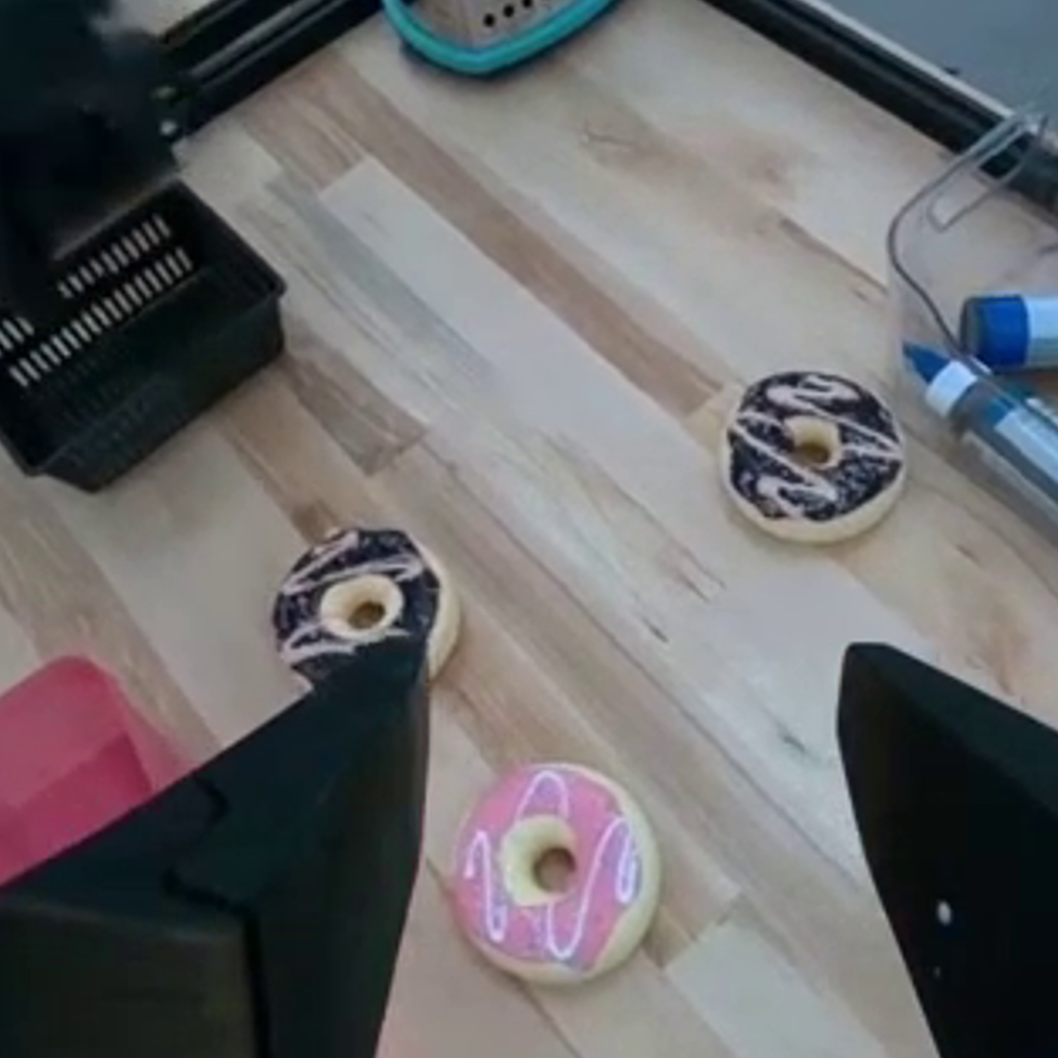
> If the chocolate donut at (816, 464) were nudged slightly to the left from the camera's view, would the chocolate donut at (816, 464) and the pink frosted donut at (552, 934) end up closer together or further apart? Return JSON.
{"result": "closer together"}
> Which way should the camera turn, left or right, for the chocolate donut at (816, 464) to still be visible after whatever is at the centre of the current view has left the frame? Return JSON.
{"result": "right"}
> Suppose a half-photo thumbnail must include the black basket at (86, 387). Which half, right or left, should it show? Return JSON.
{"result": "left"}
